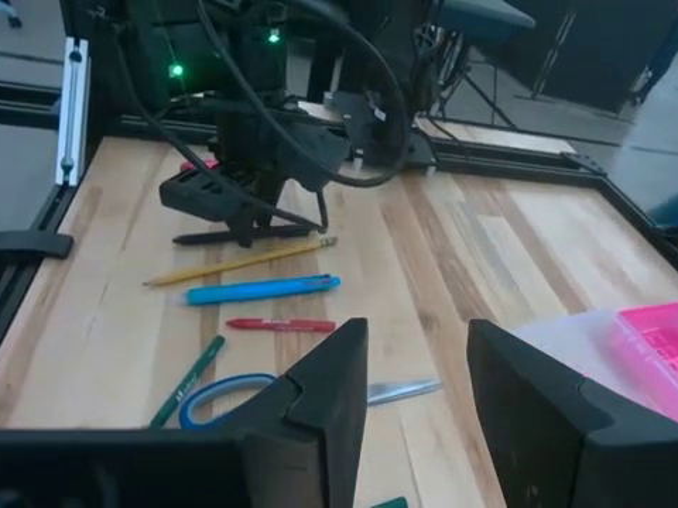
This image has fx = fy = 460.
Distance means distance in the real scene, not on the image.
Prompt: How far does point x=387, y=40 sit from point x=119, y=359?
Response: 44.6 centimeters

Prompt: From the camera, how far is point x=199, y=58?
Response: 31.9 centimeters

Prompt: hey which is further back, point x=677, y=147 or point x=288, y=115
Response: Point x=677, y=147

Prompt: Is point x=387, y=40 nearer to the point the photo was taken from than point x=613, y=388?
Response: No

